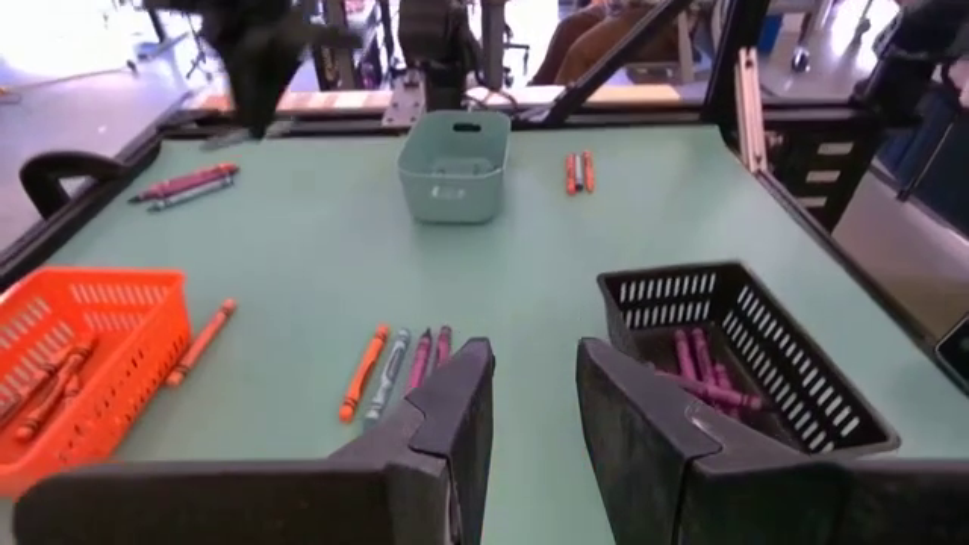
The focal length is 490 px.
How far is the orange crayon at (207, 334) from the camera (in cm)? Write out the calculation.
Physical size ≈ 8.3 cm
Edge pixels: (169, 386), (234, 300)
Apparent size = √((234 − 169)² + (386 − 300)²) = 108 px
Distance from the camera = focal length × physical size / apparent size = 490 × 8.3 / 108 = 37.7 cm
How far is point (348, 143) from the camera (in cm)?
63.5
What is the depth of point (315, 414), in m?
0.315
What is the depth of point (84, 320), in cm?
35.8
